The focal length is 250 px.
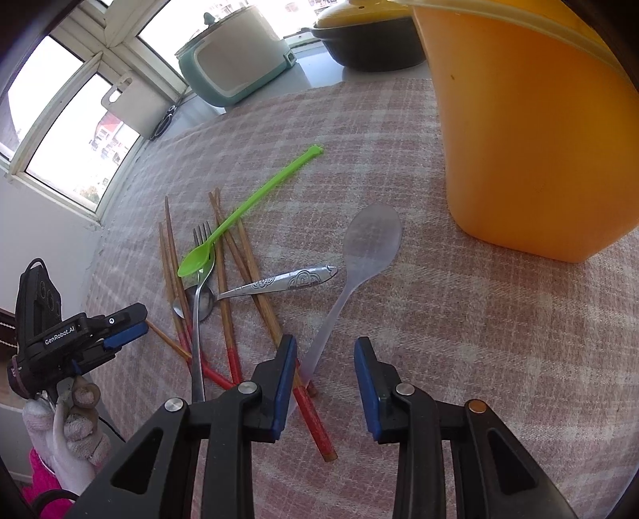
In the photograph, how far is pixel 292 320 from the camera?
0.532 feet

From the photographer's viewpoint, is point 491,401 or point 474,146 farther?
point 491,401

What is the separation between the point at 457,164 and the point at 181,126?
57.4 centimetres

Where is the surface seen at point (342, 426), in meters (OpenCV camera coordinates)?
(0.012, 0.089, 0.129)

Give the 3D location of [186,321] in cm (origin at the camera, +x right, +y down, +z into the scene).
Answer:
(-12.3, 3.9, 19.7)

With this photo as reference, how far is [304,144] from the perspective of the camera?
0.21 m

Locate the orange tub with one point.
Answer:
[531,140]

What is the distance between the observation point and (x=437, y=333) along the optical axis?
0.12 metres

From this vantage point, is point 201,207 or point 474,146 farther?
point 201,207

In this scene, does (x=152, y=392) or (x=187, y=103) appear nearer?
(x=152, y=392)

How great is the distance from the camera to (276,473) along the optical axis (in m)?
0.13

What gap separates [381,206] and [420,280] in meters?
0.06

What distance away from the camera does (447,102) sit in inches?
2.45

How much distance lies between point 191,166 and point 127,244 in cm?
17.7

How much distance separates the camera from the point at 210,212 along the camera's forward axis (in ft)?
0.77

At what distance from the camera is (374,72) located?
0.22m

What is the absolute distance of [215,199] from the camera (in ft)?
0.74

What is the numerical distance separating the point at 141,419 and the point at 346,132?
0.39 m
